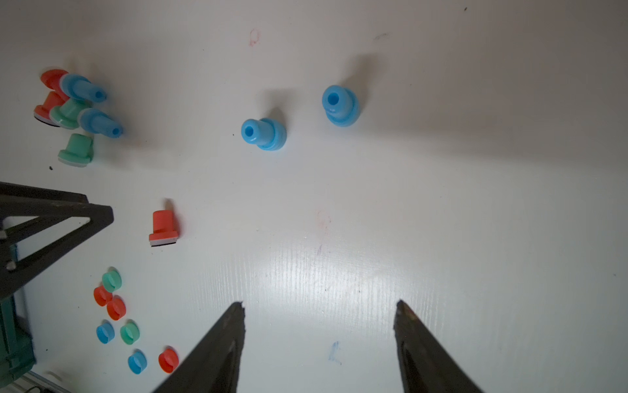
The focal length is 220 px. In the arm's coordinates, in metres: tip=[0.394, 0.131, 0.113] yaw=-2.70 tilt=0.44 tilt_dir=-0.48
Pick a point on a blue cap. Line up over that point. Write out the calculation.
Blue cap: at (105, 332)
Where the gripper would land: (352, 240)
Offset right in the image ≈ -0.345 m
Offset up in the image ≈ -0.159 m
Image right, in the arm's axes = (cos(yaw), sin(yaw)) = (cos(-2.70), sin(-2.70)) = (-0.904, -0.427)
Image up, in the arm's axes = (-sin(yaw), cos(yaw)) = (0.427, -0.904)
Move = offset right × image right + offset up × image up = -0.345 × (-0.904, -0.427) + (-0.159) × (0.427, -0.904) = (0.244, 0.291) m
Target = tip + move = (0.394, 0.131) + (0.244, 0.291) = (0.638, 0.422) m
Length of the move = √(0.244² + 0.291²) = 0.380 m
Lined up before the move (within 0.02 m)? 0.380 ≥ 0.02, so no
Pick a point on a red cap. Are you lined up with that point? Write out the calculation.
Red cap: at (168, 359)
Where the gripper would land: (352, 240)
Offset right in the image ≈ -0.236 m
Offset up in the image ≈ -0.174 m
Image right, in the arm's axes = (cos(yaw), sin(yaw)) = (cos(-2.70), sin(-2.70)) = (-0.904, -0.427)
Image up, in the arm's axes = (-sin(yaw), cos(yaw)) = (0.427, -0.904)
Move = offset right × image right + offset up × image up = -0.236 × (-0.904, -0.427) + (-0.174) × (0.427, -0.904) = (0.139, 0.258) m
Target = tip + move = (0.394, 0.131) + (0.139, 0.258) = (0.533, 0.389) m
Length of the move = √(0.139² + 0.258²) = 0.293 m
Lined up (within 0.02 m)? 0.293 ≥ 0.02, so no
